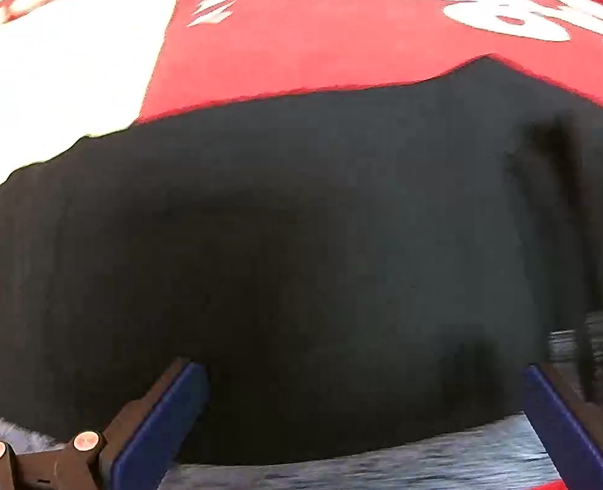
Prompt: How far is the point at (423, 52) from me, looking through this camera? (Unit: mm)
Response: 219

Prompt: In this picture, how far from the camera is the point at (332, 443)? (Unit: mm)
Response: 109

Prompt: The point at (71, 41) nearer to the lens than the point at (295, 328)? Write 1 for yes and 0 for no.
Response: 0

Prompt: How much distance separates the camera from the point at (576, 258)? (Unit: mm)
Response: 119

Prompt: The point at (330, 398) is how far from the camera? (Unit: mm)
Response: 114

